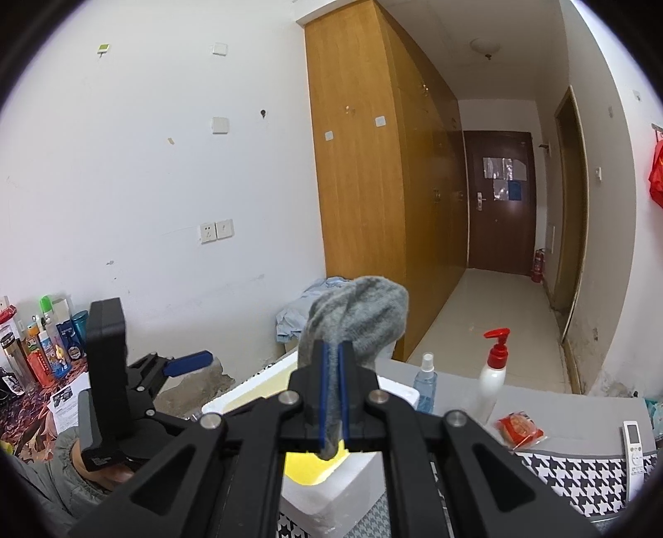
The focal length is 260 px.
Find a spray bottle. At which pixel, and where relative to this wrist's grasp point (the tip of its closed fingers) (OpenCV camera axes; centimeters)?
(424, 380), offset (14.5, 11.9, 22.9)

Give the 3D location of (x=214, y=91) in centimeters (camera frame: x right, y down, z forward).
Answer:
(-58.4, -94.6, 89.1)

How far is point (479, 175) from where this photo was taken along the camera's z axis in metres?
2.904

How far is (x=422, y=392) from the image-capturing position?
36.5 centimetres

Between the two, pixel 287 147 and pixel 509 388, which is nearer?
pixel 509 388

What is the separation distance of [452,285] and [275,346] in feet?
6.733

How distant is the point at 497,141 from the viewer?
2545mm

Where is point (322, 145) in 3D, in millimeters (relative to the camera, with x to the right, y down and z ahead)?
(-59, -874, 1462)

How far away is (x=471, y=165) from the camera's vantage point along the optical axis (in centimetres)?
292.3

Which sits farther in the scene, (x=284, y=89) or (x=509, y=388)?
(x=284, y=89)

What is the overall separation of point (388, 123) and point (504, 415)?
1383mm

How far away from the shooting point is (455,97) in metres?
2.540

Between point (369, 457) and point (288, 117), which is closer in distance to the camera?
point (369, 457)

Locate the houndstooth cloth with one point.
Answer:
(580, 467)

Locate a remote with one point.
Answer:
(633,438)

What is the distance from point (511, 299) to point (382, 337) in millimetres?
2924

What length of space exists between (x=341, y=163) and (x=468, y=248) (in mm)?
2744

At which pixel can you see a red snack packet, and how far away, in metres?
(520, 428), 0.270 metres

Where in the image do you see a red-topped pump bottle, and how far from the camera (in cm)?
(493, 372), 26.7 cm

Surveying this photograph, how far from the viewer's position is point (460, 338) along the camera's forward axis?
183.2 cm

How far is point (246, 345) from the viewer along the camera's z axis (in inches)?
51.95

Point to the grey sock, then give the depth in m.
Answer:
(364, 310), 0.130 m

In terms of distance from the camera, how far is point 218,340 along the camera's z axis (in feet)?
3.857
